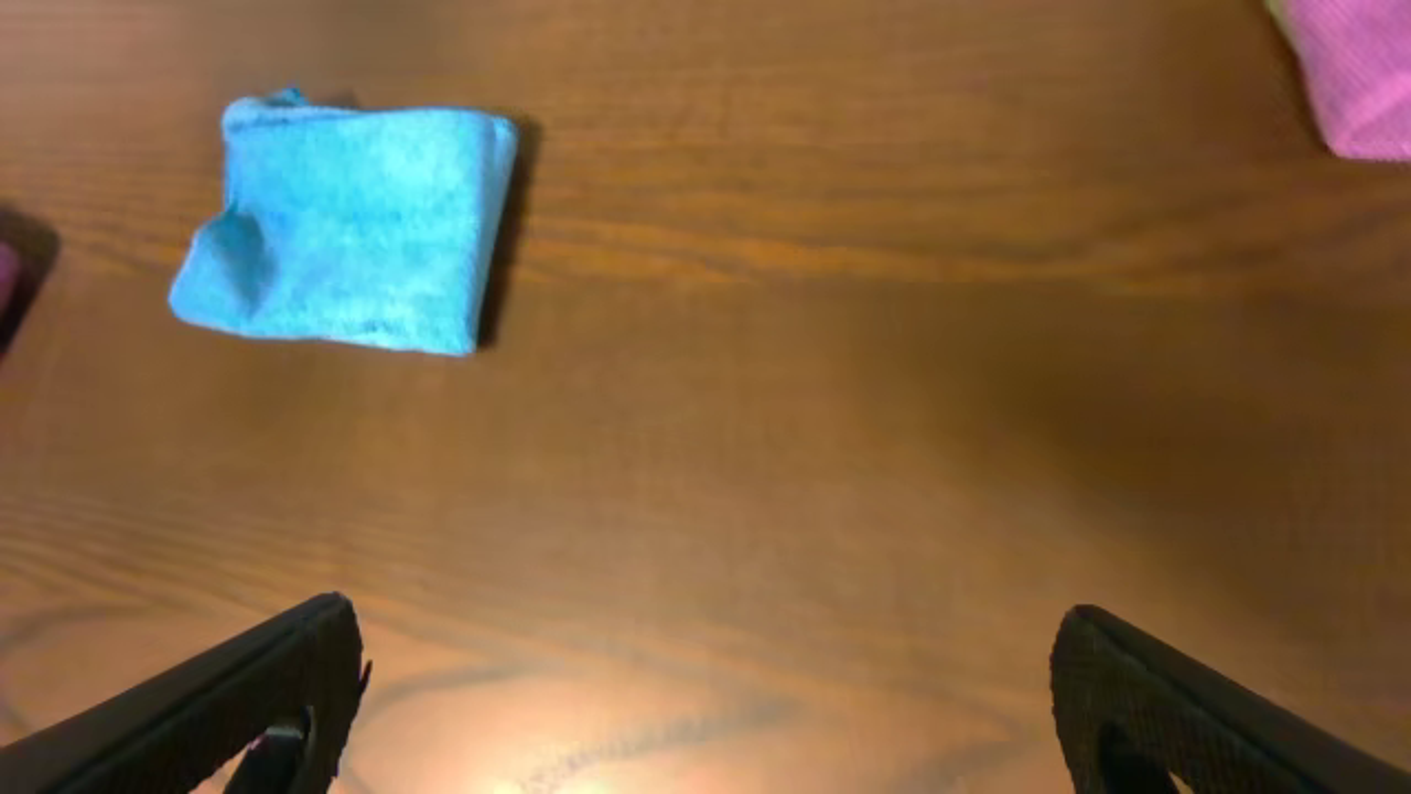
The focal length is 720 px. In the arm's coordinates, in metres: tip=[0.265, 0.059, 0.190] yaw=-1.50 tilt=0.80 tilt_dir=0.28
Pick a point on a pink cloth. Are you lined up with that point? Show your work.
Pink cloth: at (1345, 84)
Going straight down, the gripper lands at: (807, 655)
Error right in the picture: about 0.216 m
Error up in the picture: about 0.208 m
Picture right, in the arm's axes = (cos(yaw), sin(yaw)) = (cos(-1.50), sin(-1.50)) = (0.071, -0.997)
Picture up, in the arm's axes = (-sin(yaw), cos(yaw)) = (0.997, 0.071)
Move = error right * picture right + error up * picture up = 0.216 * (0.071, -0.997) + 0.208 * (0.997, 0.071) = (0.223, -0.201) m
Goal = tip + move = (0.265, 0.059) + (0.223, -0.201) = (0.488, -0.142) m
Distance to move = sqrt(0.223^2 + (-0.201)^2) = 0.300 m
Lined up (within 0.02 m)? 0.300 >= 0.02, so no
